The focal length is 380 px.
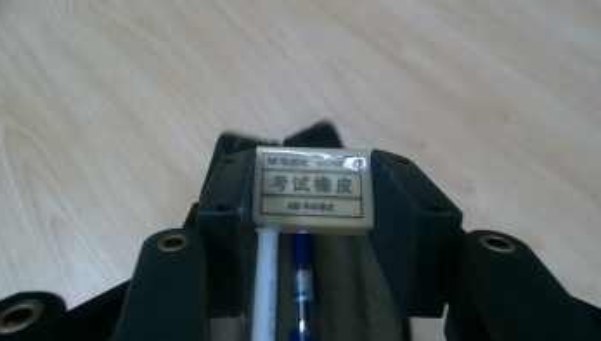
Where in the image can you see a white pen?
[264, 303]

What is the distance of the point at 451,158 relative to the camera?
10.36 inches

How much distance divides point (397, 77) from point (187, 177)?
0.175 m

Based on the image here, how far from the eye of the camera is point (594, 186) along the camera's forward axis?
0.257 meters

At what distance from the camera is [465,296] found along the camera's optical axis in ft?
0.229

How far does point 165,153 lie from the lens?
258 millimetres

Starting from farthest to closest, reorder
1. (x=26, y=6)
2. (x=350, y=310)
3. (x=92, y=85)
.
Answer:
(x=26, y=6) > (x=92, y=85) > (x=350, y=310)

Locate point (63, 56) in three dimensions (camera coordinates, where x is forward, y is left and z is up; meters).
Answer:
(0.297, 0.197, 0.095)

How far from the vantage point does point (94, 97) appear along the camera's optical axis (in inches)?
10.96

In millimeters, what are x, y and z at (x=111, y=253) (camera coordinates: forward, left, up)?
(225, 117, -52)

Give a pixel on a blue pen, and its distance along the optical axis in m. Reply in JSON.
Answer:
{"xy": [302, 300], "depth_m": 0.208}

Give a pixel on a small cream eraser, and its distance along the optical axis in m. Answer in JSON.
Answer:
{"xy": [312, 191], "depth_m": 0.099}

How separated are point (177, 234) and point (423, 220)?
4.7 cm

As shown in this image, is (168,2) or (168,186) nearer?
(168,186)

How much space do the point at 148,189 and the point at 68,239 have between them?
5.7 centimetres

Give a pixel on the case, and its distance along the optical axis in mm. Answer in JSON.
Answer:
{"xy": [359, 303], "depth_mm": 217}

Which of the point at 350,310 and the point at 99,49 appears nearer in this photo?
the point at 350,310

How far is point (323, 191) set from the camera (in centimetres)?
9.9

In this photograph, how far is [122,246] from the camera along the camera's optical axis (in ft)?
0.746

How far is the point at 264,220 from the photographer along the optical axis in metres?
0.095

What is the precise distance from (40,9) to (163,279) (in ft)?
1.235
